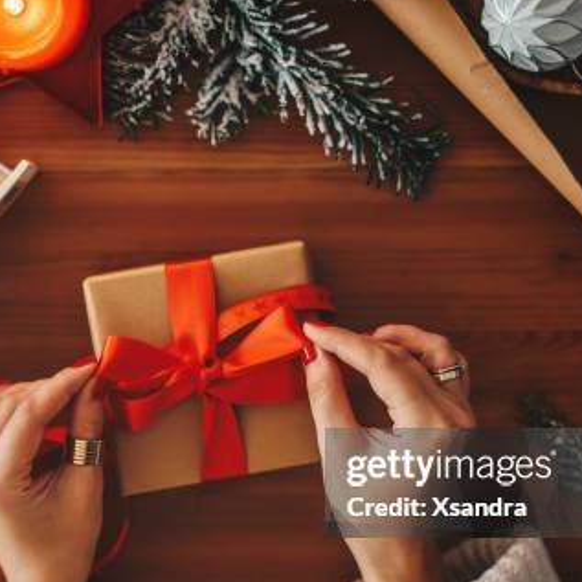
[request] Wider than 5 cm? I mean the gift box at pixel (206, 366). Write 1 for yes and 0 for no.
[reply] 1
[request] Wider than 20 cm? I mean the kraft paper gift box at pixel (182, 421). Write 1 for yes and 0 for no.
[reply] 0
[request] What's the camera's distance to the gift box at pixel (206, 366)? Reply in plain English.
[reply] Maybe 65.2 cm.
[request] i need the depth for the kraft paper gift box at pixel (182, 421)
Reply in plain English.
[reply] Looks like 66.7 cm.
